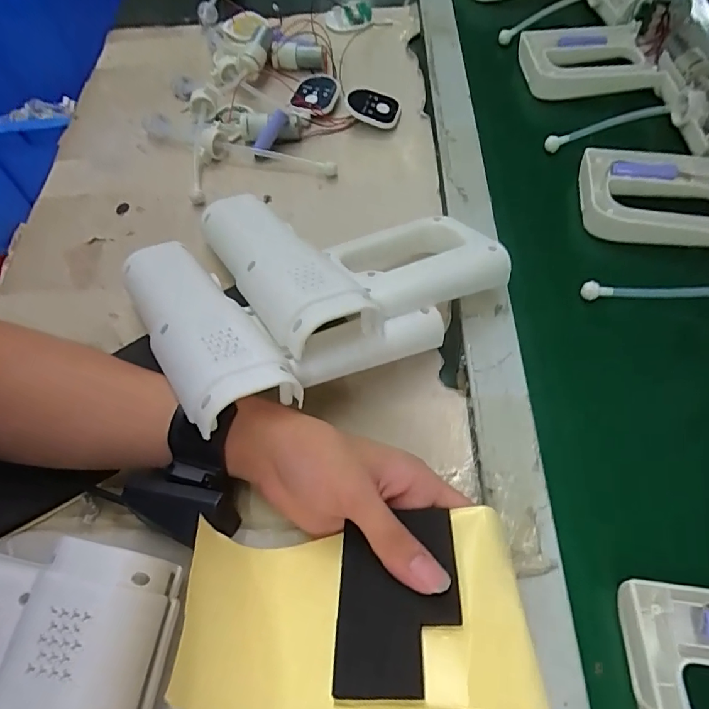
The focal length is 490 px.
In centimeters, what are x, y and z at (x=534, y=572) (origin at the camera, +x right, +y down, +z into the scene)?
(10.9, 13.2, 29.8)

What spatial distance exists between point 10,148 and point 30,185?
8.8cm

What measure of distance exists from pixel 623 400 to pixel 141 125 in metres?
0.555

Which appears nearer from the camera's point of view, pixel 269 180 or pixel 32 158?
pixel 269 180

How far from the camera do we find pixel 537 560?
0.300 meters

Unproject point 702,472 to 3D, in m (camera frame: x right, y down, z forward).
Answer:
(0.290, 0.099, 0.410)

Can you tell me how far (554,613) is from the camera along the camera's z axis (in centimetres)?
28.6

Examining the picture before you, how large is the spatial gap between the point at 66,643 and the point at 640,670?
0.960ft

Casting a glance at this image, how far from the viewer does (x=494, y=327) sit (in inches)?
15.40

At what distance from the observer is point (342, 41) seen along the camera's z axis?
1.972ft

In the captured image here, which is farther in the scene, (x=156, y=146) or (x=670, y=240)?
(x=156, y=146)

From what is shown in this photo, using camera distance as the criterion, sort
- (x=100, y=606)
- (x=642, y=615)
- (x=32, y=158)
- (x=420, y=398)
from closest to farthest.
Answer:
(x=100, y=606) → (x=642, y=615) → (x=420, y=398) → (x=32, y=158)

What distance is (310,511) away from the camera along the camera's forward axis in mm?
278

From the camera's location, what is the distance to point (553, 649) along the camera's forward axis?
0.911ft

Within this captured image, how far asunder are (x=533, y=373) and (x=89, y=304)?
15.86 inches

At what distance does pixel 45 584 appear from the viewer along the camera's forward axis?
25.0cm

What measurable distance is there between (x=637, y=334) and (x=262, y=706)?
36.9cm

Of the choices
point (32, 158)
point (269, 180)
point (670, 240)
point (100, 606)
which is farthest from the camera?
point (32, 158)

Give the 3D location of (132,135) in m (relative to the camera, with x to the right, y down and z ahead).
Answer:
(-0.239, -0.236, 0.529)

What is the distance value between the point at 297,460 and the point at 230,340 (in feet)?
0.280

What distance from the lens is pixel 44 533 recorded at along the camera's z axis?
329 mm

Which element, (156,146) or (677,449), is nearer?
(677,449)

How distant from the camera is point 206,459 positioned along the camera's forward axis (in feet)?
1.002
